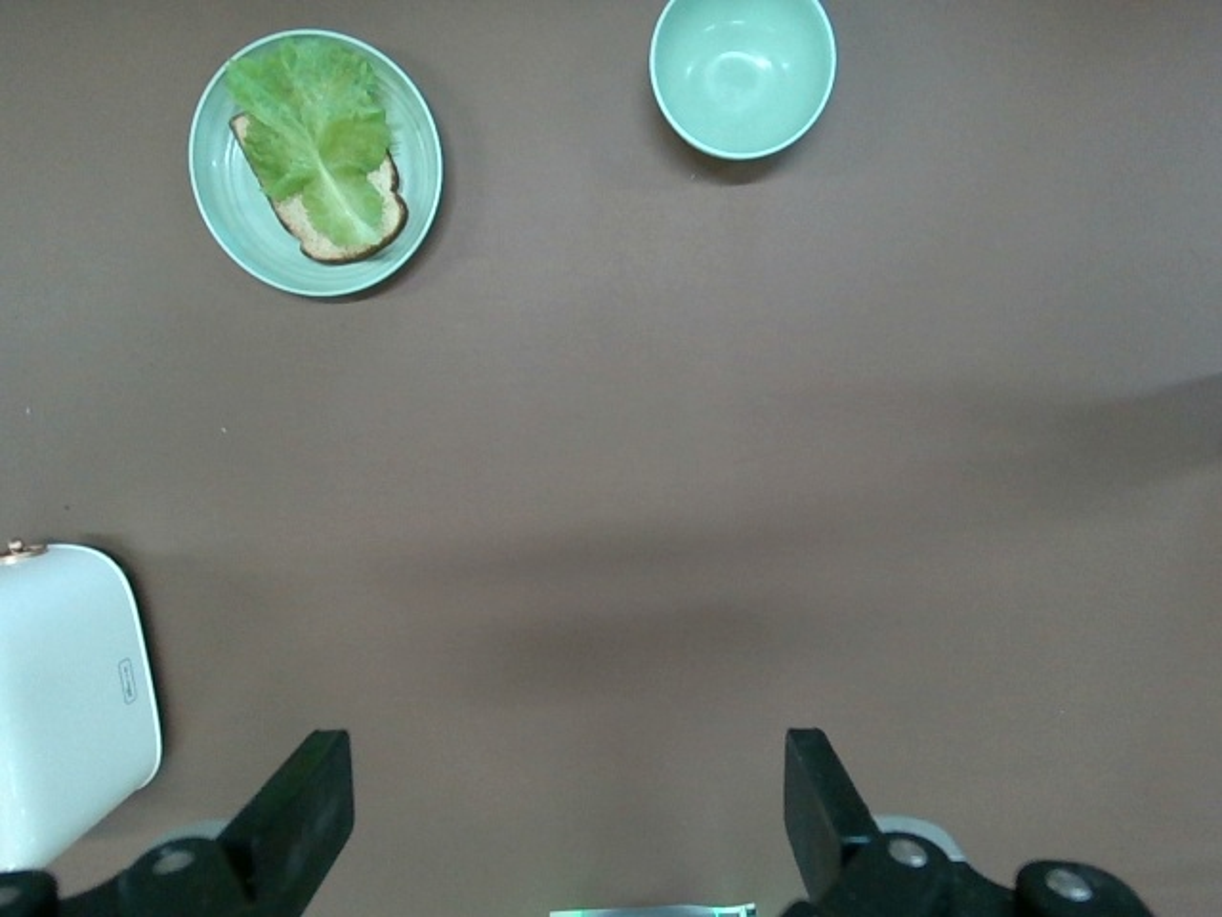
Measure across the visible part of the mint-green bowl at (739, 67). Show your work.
True size ≈ 13.4 cm
Edge pixels: (652, 80), (833, 80)
Apparent size = 833 − 652 = 181 px
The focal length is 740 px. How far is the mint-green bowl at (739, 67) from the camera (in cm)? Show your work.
Distance = focal length × true size / apparent size = 740 × 13.4 / 181 = 54.8 cm
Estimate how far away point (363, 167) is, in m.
0.575
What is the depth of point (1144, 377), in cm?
61.1
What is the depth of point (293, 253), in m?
0.597
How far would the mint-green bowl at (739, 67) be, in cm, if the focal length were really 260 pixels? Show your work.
Distance = focal length × true size / apparent size = 260 × 13.4 / 181 = 19.2 cm
